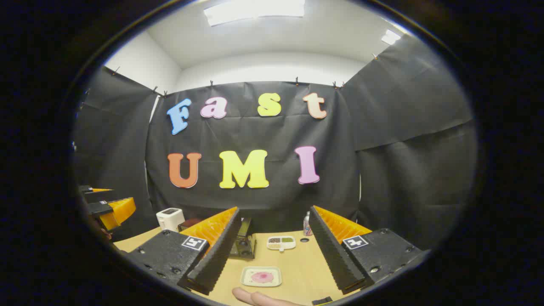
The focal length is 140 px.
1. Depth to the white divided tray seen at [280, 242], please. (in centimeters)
62.1
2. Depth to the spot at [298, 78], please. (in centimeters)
108.1
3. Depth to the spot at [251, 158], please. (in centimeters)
90.9
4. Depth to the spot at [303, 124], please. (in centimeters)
96.0
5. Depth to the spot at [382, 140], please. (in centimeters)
66.4
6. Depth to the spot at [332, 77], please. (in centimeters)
133.7
